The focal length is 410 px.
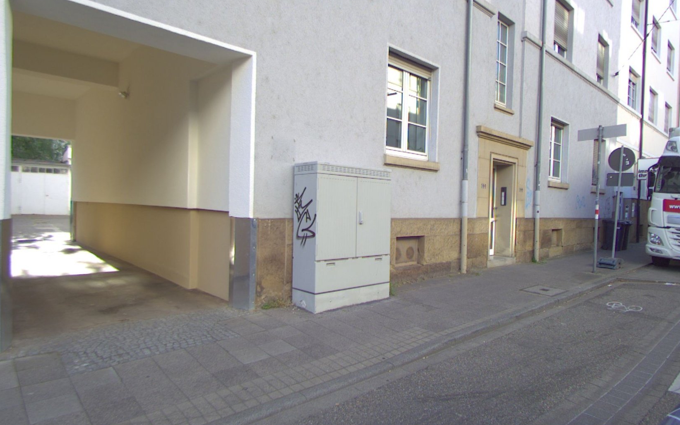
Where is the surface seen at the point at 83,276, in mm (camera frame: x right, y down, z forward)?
(-4252, 1025, 6954)

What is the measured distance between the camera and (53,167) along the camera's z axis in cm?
2485

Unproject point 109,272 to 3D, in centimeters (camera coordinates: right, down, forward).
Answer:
(-409, 102, 744)

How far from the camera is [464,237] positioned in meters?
8.21

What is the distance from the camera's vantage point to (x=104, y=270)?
762 centimetres

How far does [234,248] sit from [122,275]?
3117mm

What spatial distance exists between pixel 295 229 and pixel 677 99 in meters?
27.0

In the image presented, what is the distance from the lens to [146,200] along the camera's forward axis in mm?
7722

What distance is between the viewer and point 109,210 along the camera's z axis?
394 inches

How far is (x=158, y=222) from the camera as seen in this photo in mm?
7471

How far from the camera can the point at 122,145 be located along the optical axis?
8899mm

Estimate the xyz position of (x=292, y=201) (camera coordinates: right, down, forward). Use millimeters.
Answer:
(-633, -145, 5543)

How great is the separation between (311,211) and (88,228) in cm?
927

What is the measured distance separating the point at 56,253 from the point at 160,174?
4698 millimetres

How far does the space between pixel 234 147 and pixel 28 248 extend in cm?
844

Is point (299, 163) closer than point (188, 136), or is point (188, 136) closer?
point (299, 163)

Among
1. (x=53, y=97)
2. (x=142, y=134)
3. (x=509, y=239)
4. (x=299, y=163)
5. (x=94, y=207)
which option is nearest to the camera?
(x=299, y=163)

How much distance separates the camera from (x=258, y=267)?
202 inches

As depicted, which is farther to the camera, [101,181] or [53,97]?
[53,97]

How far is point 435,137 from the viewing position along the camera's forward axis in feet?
25.3

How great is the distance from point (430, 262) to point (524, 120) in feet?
16.1

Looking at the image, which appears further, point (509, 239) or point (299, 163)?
point (509, 239)

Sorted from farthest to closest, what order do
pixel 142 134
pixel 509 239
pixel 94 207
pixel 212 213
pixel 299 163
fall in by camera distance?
1. pixel 94 207
2. pixel 509 239
3. pixel 142 134
4. pixel 212 213
5. pixel 299 163
